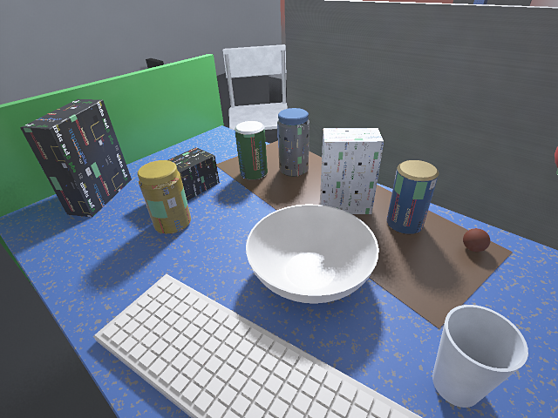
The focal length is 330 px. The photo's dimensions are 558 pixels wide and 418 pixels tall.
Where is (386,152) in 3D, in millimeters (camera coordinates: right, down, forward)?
(349, -182, 1066)

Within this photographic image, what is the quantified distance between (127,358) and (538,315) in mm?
557

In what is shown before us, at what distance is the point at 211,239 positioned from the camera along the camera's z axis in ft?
2.013

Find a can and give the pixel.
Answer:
[251, 150]

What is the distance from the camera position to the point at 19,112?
65.6 centimetres

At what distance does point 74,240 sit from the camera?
625mm

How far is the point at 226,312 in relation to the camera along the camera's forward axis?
467 millimetres

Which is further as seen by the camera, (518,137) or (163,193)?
(518,137)

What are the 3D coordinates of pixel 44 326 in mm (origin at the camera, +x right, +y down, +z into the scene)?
(-1072, 541, 1505)

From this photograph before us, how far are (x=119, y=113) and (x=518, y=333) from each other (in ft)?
2.832

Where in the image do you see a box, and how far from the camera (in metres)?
(79, 155), 0.634 metres

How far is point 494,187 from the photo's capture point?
892 mm

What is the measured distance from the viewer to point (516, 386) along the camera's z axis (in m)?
0.385

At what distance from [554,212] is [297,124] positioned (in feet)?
2.258

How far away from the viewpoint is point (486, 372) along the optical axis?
0.306 m

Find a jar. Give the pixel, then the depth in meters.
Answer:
[293, 141], 0.717 meters

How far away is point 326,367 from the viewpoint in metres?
0.397

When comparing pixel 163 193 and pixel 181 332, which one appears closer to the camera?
pixel 181 332

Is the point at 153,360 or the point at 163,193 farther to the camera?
the point at 163,193

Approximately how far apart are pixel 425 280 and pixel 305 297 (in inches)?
8.38
